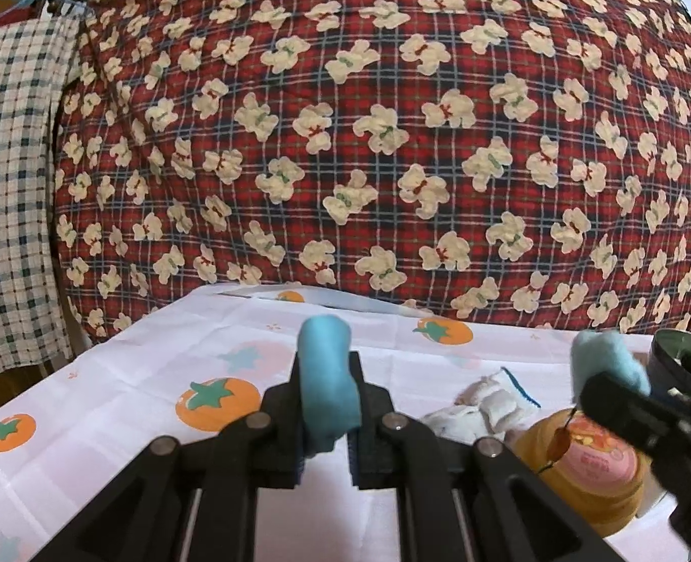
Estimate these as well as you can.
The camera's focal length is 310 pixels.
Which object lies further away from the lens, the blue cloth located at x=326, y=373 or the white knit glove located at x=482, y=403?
white knit glove
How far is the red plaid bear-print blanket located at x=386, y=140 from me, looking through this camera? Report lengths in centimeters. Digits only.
39.3
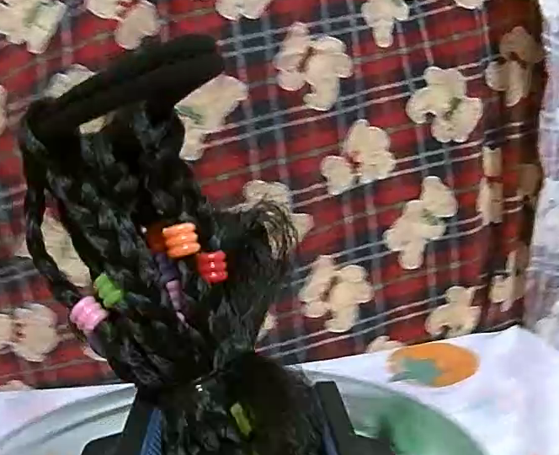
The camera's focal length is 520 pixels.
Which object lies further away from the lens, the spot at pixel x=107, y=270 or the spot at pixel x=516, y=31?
spot at pixel x=516, y=31
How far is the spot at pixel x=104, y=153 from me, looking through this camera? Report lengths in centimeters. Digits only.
9.8
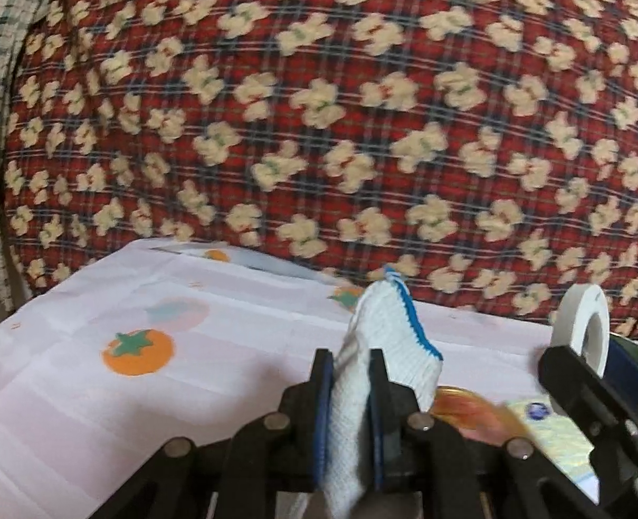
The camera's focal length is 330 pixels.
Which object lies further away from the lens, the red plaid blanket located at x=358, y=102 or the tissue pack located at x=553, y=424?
red plaid blanket
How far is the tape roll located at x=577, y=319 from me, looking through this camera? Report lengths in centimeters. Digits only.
9.6
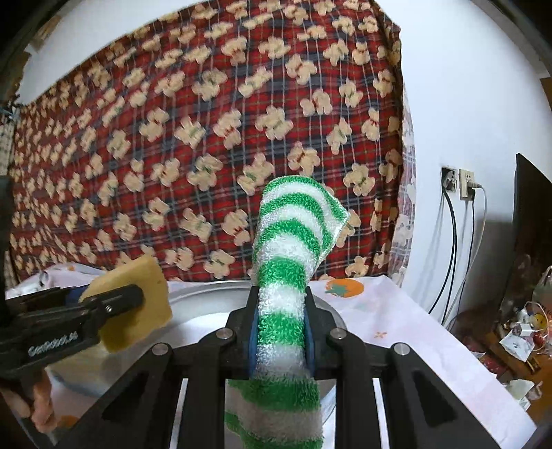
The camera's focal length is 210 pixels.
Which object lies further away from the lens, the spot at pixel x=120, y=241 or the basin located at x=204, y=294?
spot at pixel x=120, y=241
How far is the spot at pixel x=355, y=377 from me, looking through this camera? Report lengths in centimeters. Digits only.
5.3
